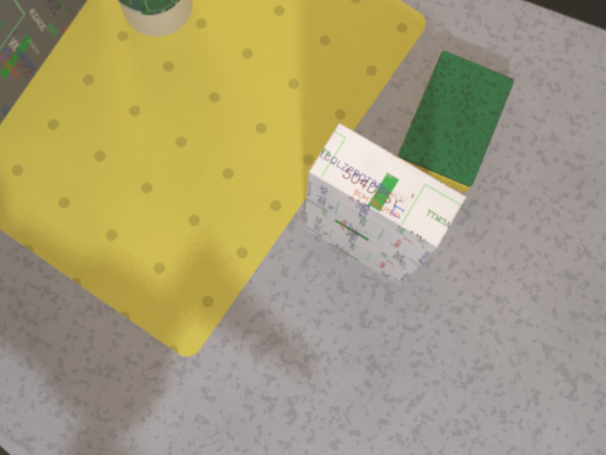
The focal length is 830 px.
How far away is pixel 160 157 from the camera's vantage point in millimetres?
691

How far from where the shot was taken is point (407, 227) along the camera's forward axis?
50.3cm

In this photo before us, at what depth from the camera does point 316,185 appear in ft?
1.74

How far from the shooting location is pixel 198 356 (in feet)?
2.16

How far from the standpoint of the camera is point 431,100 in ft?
2.22

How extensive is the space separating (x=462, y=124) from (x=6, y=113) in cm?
37.5

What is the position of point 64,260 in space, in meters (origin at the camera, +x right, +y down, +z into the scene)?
(-0.191, 0.027, 0.672)

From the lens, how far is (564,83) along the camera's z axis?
0.71m

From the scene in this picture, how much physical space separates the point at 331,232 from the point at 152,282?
15.2cm

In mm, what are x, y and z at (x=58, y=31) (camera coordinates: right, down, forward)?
(-204, -163, 698)

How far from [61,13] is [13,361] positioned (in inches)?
11.17

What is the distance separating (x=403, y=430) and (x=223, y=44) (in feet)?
1.16

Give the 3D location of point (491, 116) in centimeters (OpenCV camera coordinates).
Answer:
(15.4, -9.0, 67.5)

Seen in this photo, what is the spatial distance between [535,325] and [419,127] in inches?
7.32

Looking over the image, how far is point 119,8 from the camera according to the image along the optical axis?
0.72 metres

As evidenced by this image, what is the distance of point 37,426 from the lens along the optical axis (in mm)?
647

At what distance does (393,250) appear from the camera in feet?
1.88
